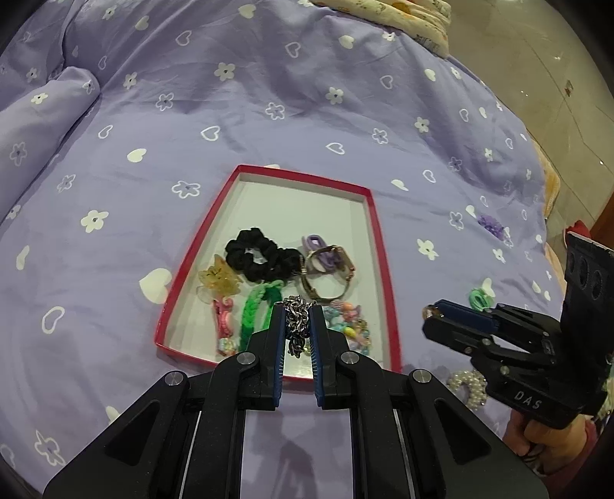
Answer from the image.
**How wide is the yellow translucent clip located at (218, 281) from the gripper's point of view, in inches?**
1.5 in

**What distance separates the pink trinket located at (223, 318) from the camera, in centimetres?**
19.6 cm

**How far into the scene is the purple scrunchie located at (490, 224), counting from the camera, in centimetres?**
41.3 cm

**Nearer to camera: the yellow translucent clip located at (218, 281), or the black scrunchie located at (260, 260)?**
the yellow translucent clip

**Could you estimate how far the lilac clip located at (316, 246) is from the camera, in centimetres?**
27.7 cm

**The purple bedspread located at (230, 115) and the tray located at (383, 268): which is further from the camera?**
the purple bedspread

